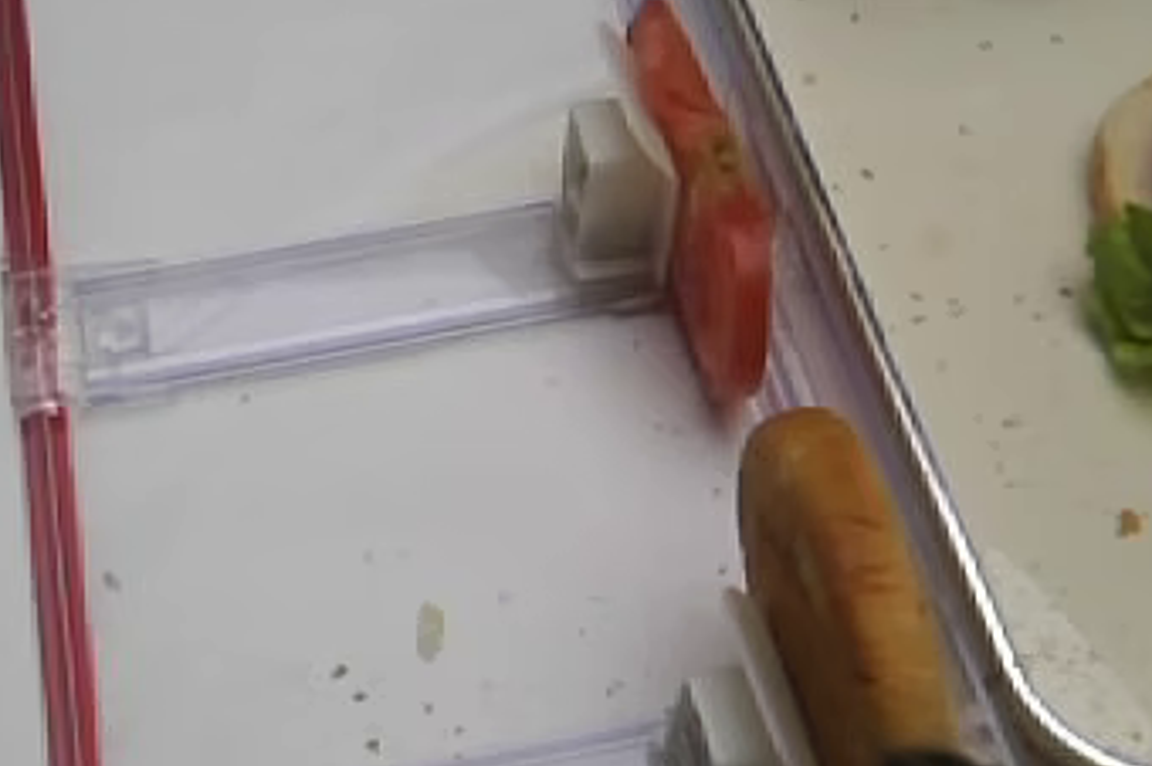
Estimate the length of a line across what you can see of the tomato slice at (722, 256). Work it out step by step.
Actual size ≈ 8.5 cm
Opposite edges: (684, 23), (745, 395)
Apparent size = √((745 - 684)² + (395 - 23)²) = 377 px
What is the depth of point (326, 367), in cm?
38.7
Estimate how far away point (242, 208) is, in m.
0.412
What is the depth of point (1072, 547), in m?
0.357
